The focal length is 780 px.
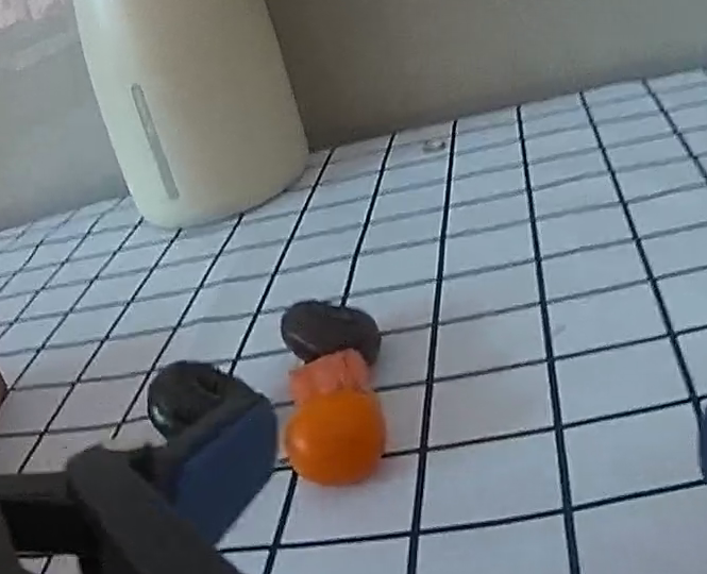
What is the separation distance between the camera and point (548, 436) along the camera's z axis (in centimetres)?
25.6

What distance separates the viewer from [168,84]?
1.572ft

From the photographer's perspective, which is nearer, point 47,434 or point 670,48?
point 47,434

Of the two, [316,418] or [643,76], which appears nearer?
[316,418]

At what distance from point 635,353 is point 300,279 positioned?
19.2cm

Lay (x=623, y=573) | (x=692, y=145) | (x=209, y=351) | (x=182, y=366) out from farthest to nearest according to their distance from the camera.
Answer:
(x=692, y=145) → (x=209, y=351) → (x=182, y=366) → (x=623, y=573)

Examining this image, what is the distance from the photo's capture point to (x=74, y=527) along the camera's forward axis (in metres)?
0.089

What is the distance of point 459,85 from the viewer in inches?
22.58

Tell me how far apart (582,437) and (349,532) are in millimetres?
82

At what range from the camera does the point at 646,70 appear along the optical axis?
0.544 m

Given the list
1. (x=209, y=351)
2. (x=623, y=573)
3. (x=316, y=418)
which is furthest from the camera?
(x=209, y=351)

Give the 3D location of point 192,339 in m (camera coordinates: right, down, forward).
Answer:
(-0.081, 0.027, 0.392)

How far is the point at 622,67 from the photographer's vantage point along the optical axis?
1.793ft

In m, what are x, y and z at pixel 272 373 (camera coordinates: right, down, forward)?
(-0.036, 0.038, 0.345)

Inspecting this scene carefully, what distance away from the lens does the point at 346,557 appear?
0.237 meters

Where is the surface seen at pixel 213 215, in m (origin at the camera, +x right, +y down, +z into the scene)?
(-0.093, -0.046, 0.518)

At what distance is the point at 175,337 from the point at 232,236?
0.113 meters

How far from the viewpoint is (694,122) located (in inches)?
17.36

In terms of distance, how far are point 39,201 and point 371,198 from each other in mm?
356

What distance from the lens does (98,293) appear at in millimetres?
481

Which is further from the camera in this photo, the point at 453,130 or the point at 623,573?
the point at 453,130

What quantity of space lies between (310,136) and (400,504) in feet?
1.341
